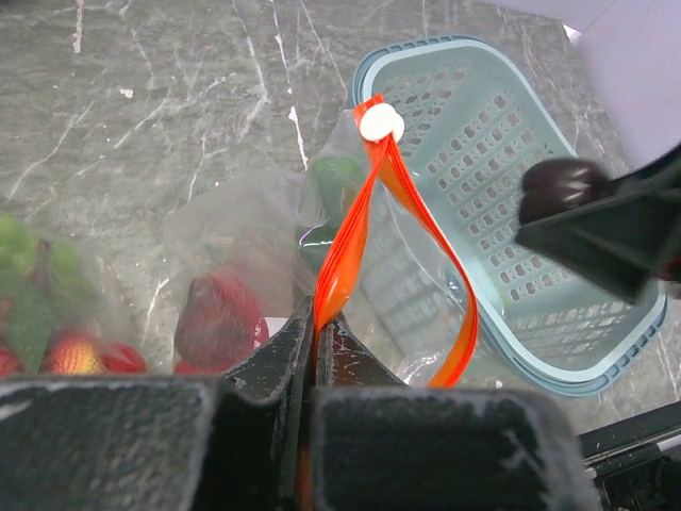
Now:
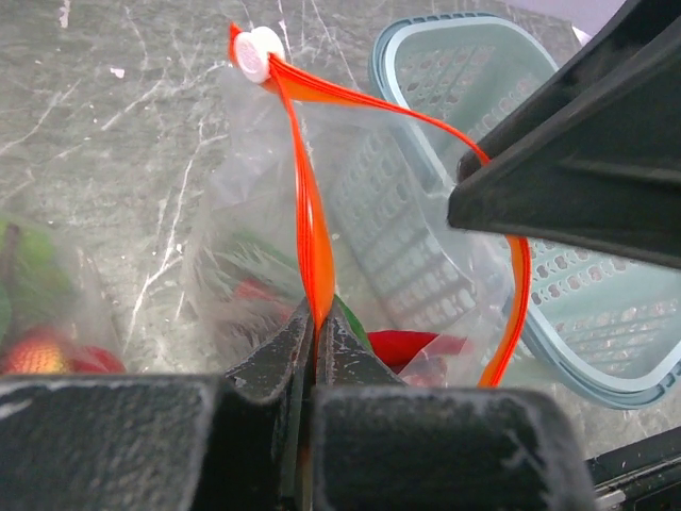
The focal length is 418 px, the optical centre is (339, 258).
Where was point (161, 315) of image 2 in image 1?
[172, 316]
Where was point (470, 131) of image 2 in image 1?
[452, 140]
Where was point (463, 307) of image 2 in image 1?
[437, 307]
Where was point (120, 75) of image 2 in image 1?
[129, 95]
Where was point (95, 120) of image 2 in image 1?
[108, 139]
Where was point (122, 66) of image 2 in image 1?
[131, 87]
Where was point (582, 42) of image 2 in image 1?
[572, 40]
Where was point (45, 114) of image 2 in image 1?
[63, 135]
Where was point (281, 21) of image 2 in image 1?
[277, 35]
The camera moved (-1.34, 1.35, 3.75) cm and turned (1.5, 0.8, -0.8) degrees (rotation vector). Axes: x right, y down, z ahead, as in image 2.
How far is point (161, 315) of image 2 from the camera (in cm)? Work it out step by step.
Same point in image 1: (172, 316)
Lens distortion: small
Without the rotation = (172, 316) rotated by (-1.5, -0.8, 0.8) degrees = (164, 325)
Parallax in y = 325 - 315 = 10 px
Pixels from centre = 325 - 258 = 67 px
Depth = (focal length * move down - pixels from centre * move ahead) / parallax = (418 * 1.35 - 67 * 3.75) / 10 = (564.3 - 251.25) / 10 = 313.05 / 10 = 31.3 cm
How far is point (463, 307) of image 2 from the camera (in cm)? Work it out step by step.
Same point in image 1: (437, 307)
Lens distortion: small
Without the rotation = (437, 307) rotated by (-1.5, -0.8, 0.8) degrees = (430, 319)
Parallax in x = 430 - 463 = -33 px
Pixels from centre = 430 - 339 = 91 px
Depth = (focal length * move right - pixels from centre * move ahead) / parallax = (418 * (-1.34) - 91 * 3.75) / (-33) = (-560.12 - 341.25) / (-33) = -901.37 / (-33) = 27.3 cm
